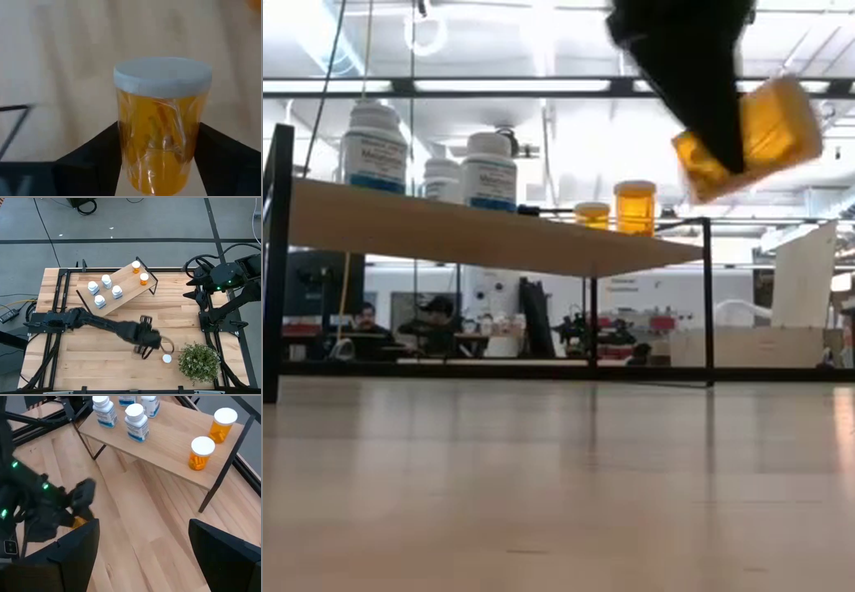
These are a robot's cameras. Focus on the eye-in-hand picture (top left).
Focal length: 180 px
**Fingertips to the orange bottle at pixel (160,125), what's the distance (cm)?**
It's 4 centimeters.

